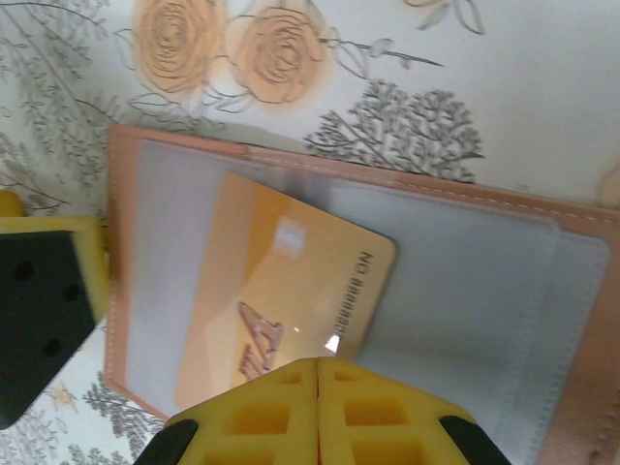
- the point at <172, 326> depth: 13.9 centimeters
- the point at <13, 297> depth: 10.2 centimeters
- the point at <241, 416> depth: 6.9 centimeters
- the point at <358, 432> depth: 5.9 centimeters
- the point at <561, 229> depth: 8.3 centimeters
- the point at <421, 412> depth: 6.4 centimeters
